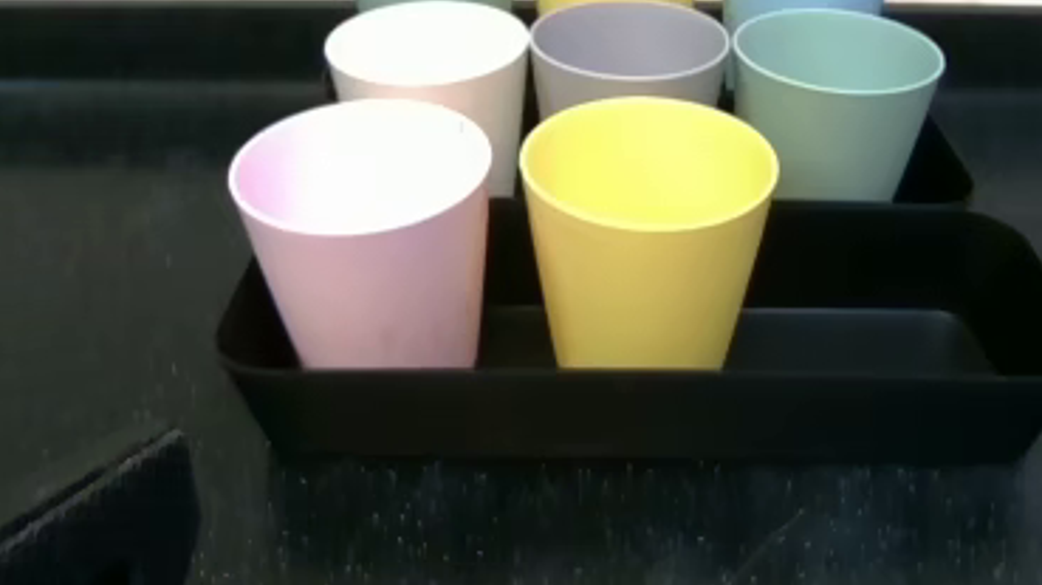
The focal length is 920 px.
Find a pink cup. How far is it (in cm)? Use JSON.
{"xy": [368, 233], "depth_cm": 23.8}
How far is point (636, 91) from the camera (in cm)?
31.1
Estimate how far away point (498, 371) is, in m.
0.26
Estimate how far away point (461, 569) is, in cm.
25.3
